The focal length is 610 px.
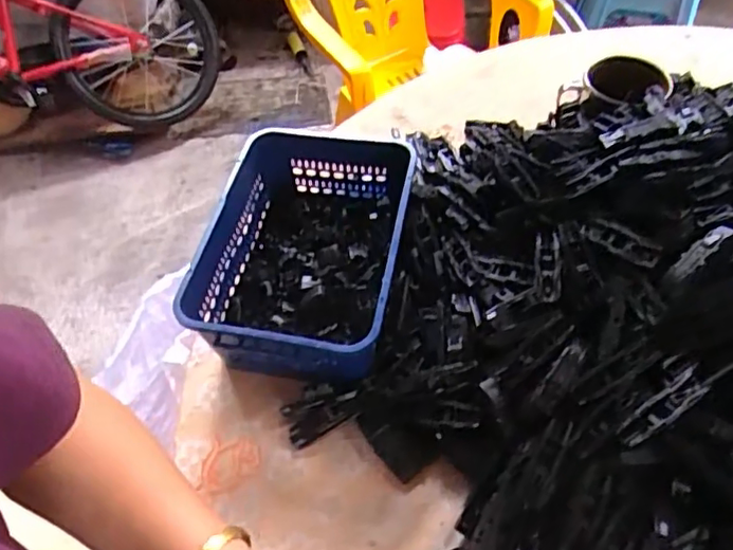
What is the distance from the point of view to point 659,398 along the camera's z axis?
459mm

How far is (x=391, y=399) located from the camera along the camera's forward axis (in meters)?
0.538

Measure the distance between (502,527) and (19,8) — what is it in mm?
1788

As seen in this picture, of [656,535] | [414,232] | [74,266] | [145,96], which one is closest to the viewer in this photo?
[656,535]

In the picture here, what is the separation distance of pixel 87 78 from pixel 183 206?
458 mm

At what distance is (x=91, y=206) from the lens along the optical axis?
1.766 meters

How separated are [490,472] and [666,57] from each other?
73.6cm

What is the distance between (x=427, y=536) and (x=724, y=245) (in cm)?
32.9

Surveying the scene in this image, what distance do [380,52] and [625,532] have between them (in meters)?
1.619

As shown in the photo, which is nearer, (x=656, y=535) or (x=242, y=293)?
(x=656, y=535)

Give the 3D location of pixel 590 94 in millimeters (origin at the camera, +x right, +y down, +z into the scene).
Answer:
(272, -218, 741)

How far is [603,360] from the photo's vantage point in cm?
48.7

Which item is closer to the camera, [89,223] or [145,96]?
[89,223]

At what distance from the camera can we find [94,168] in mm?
1905

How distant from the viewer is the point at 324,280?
57.9cm

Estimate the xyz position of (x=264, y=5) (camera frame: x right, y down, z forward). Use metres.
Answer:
(-0.398, -1.056, 2.439)

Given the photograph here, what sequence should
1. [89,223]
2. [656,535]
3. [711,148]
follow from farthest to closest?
[89,223]
[711,148]
[656,535]

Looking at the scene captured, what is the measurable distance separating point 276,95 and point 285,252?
1788mm

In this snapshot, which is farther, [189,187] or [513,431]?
[189,187]

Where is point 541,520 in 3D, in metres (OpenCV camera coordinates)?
(0.132, 0.185, 0.455)

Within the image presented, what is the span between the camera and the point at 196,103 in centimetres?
209.6

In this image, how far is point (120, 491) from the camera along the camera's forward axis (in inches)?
13.55

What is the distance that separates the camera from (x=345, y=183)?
26.89 inches
